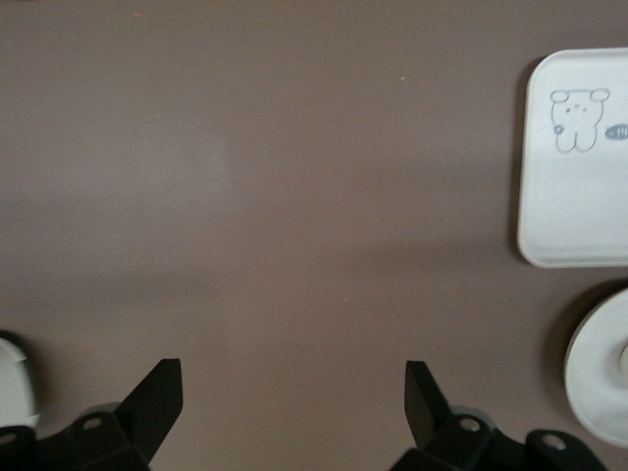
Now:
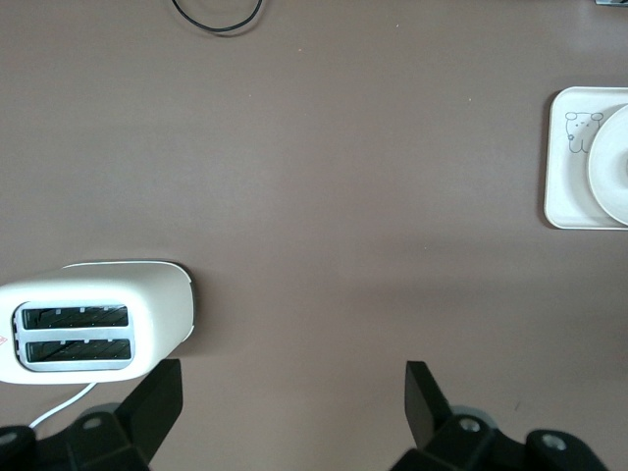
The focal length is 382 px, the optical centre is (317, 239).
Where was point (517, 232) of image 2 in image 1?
[477, 272]
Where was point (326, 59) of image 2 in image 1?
[176, 25]
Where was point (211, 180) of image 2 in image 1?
[29, 216]
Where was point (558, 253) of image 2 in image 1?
[538, 300]
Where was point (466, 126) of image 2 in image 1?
[398, 119]
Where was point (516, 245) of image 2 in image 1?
[476, 292]
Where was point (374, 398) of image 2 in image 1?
out of view
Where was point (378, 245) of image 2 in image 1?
[275, 299]
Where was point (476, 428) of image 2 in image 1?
on the gripper
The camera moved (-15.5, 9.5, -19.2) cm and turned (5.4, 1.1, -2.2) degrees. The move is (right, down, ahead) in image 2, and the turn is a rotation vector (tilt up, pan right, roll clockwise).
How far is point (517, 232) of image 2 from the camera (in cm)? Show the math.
Same point in image 1: (477, 272)
Lens distortion: small
With the camera's turn undone = (477, 272) rotated by (-5.4, -1.1, 2.2) degrees = (468, 314)
Shift in y = 314 - 232 = 82 px
Pixels from centre = 314 - 239 = 75 px
Depth = (focal length * move down - pixels from centre * move ahead) / shift = (382 * 9.5 - 75 * (-19.2)) / 82 = (3629 - (-1440)) / 82 = 5069 / 82 = 61.8 cm
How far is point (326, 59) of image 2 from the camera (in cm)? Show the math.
Same point in image 1: (176, 25)
Lens distortion: small
With the camera's turn undone = (176, 25) rotated by (-5.4, -1.1, 2.2) degrees = (182, 64)
Shift in x = 182 - 326 = -144 px
Pixels from centre = 182 - 317 = -135 px
Depth = (focal length * move right - pixels from centre * move ahead) / shift = (382 * (-15.5) - (-135) * (-19.2)) / (-144) = (-5921 - 2592) / (-144) = -8513 / (-144) = 59.1 cm
